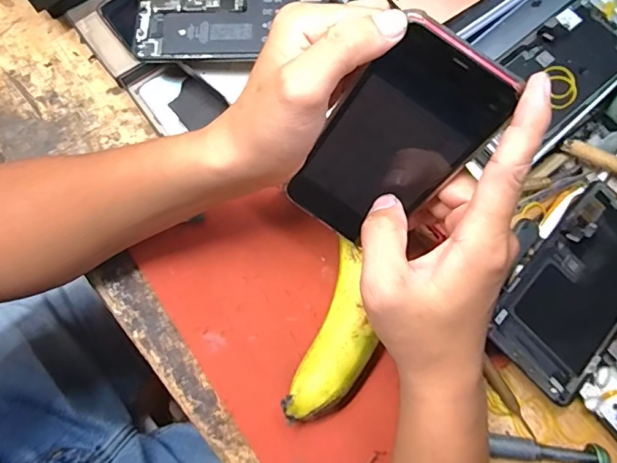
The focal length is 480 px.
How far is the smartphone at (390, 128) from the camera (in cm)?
28.0
